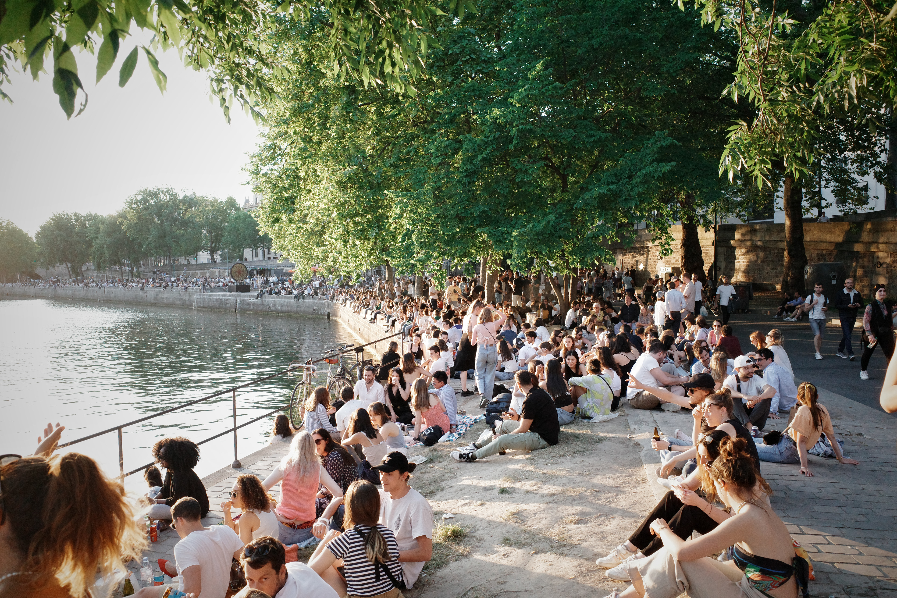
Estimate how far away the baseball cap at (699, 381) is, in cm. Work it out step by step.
Edge pixels: (682, 384), (715, 385)
True span ≈ 26.9 cm
Apparent span = √((715 - 682)² + (385 - 384)²) = 33 px
Focal length ≈ 700 px
Distance from the camera = focal length · true span / apparent span = 700 · 26.9 / 33 = 570.6 cm
